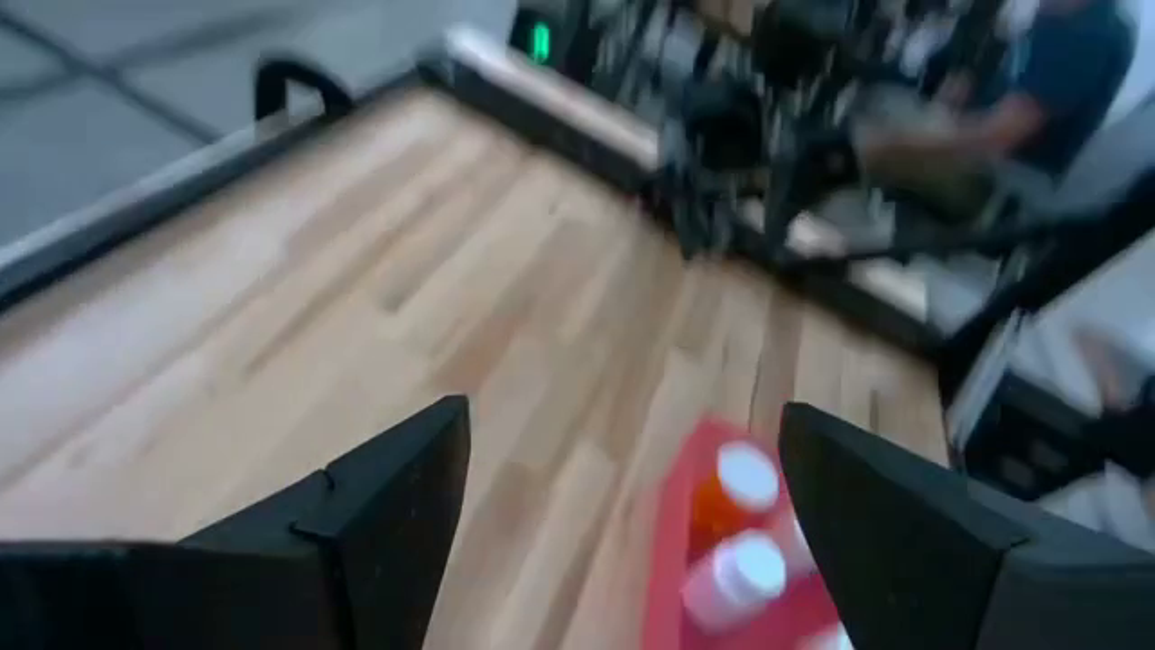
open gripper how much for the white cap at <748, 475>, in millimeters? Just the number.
50
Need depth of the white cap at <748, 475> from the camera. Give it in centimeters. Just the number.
40.8
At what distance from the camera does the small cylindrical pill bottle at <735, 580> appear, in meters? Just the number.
0.358
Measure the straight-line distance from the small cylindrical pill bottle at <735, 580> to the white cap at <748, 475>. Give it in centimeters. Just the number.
7.6
